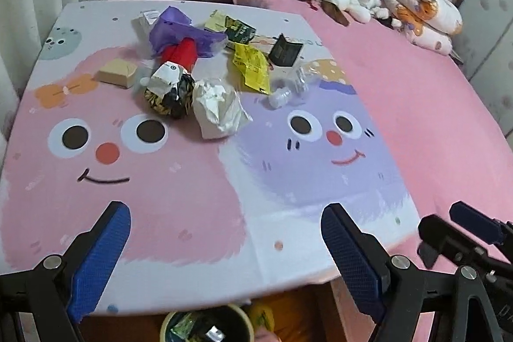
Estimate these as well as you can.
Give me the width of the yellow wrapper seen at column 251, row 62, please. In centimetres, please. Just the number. 6.6
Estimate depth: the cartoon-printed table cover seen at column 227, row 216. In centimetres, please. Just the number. 39.6
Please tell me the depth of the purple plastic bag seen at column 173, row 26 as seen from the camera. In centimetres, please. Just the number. 52.7
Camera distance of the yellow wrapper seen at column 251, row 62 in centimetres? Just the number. 57.4
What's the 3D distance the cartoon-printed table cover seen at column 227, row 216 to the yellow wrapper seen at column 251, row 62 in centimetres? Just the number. 33.8
